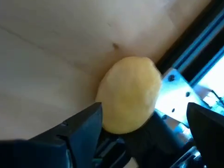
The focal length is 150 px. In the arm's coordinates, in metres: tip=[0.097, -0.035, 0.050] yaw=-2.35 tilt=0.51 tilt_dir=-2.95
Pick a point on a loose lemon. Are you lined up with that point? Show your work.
Loose lemon: at (128, 93)
Spot straight below the gripper: (135, 91)
Gap right in the picture ≈ -0.004 m
Gap up in the picture ≈ -0.003 m
Picture right, in the arm's axes = (cos(yaw), sin(yaw)) = (cos(-2.35), sin(-2.35)) = (-0.703, -0.711)
Picture up, in the arm's axes = (-sin(yaw), cos(yaw)) = (0.711, -0.703)
Move = gap right × picture right + gap up × picture up = -0.004 × (-0.703, -0.711) + (-0.003) × (0.711, -0.703) = (0.001, 0.005) m
Target = tip + move = (0.097, -0.035) + (0.001, 0.005) = (0.098, -0.030) m
Distance to move = √(0.001² + 0.005²) = 0.005 m
Lined up (within 0.02 m)? 0.005 < 0.02, so yes
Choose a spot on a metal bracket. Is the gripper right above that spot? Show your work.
Metal bracket: at (178, 86)
Spot straight below the gripper: (135, 91)
Gap right in the picture ≈ 0.067 m
Gap up in the picture ≈ -0.031 m, after correcting for the viewing angle (in raw pixels, the point is above the landing spot)
Picture right, in the arm's axes = (cos(yaw), sin(yaw)) = (cos(-2.35), sin(-2.35)) = (-0.703, -0.711)
Picture up, in the arm's axes = (-sin(yaw), cos(yaw)) = (0.711, -0.703)
Move = gap right × picture right + gap up × picture up = 0.067 × (-0.703, -0.711) + (-0.031) × (0.711, -0.703) = (-0.069, -0.026) m
Target = tip + move = (0.097, -0.035) + (-0.069, -0.026) = (0.028, -0.061) m
Distance to move = √((-0.069)² + (-0.026)²) = 0.074 m
Lined up (within 0.02 m)? 0.074 ≥ 0.02, so no
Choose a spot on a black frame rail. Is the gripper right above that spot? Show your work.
Black frame rail: at (194, 51)
Spot straight below the gripper: (135, 91)
Gap right in the picture ≈ 0.085 m
Gap up in the picture ≈ 0.008 m
Picture right, in the arm's axes = (cos(yaw), sin(yaw)) = (cos(-2.35), sin(-2.35)) = (-0.703, -0.711)
Picture up, in the arm's axes = (-sin(yaw), cos(yaw)) = (0.711, -0.703)
Move = gap right × picture right + gap up × picture up = 0.085 × (-0.703, -0.711) + 0.008 × (0.711, -0.703) = (-0.054, -0.066) m
Target = tip + move = (0.097, -0.035) + (-0.054, -0.066) = (0.043, -0.101) m
Distance to move = √((-0.054)² + (-0.066)²) = 0.085 m
Lined up (within 0.02 m)? 0.085 ≥ 0.02, so no
